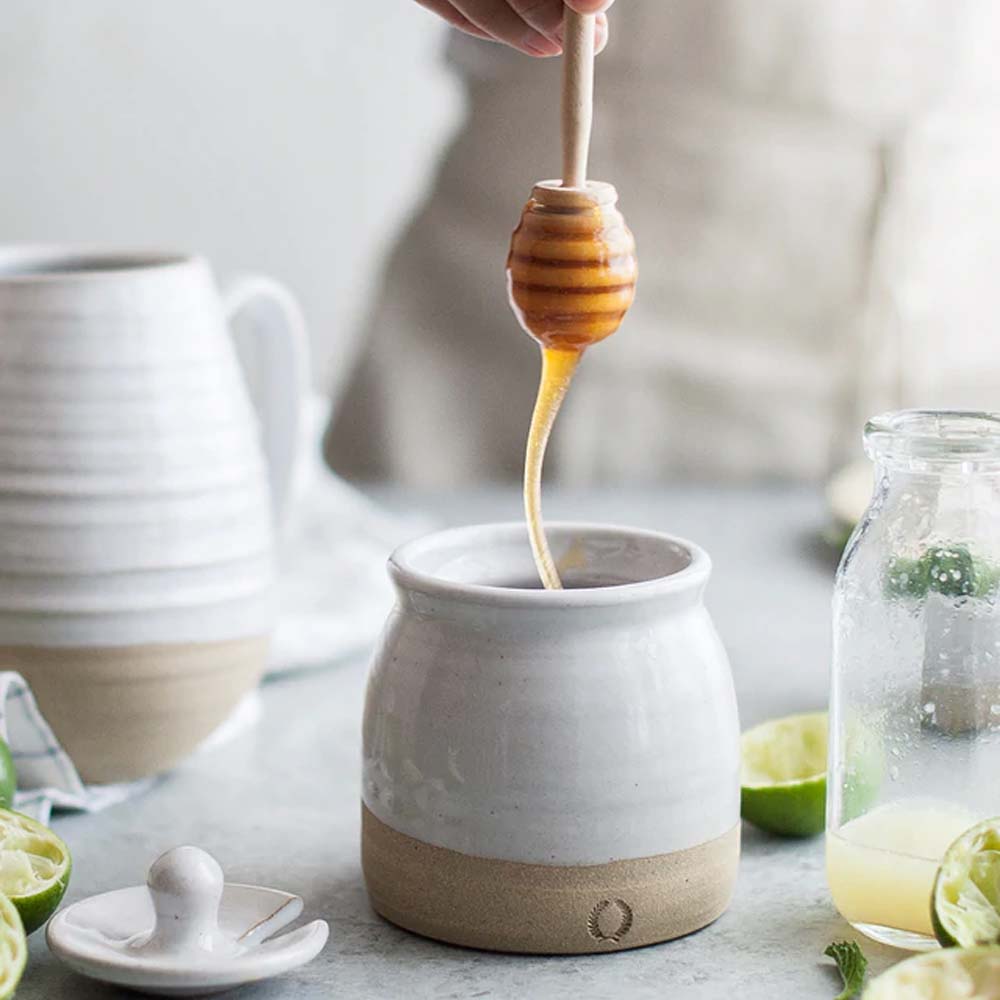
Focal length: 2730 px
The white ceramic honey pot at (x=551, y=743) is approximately 10 centimetres in width.
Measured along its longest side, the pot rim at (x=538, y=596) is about 9 centimetres.
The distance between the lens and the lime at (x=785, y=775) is 88 centimetres.
